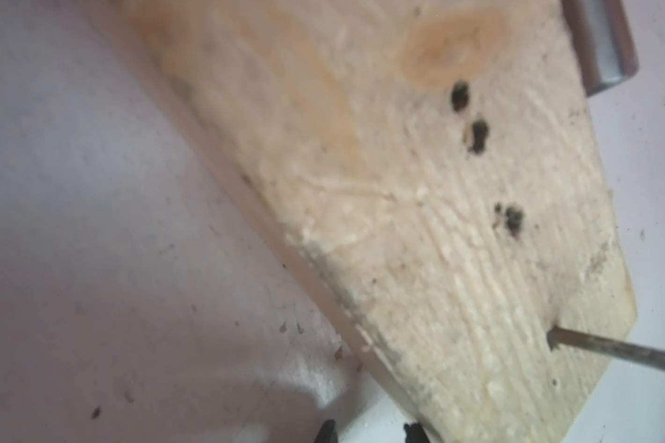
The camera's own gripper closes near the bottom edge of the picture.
The gripper-frame move from the fingertips to the board at (x=381, y=116) is 0.2 cm right, 8.4 cm up and 0.4 cm forward.
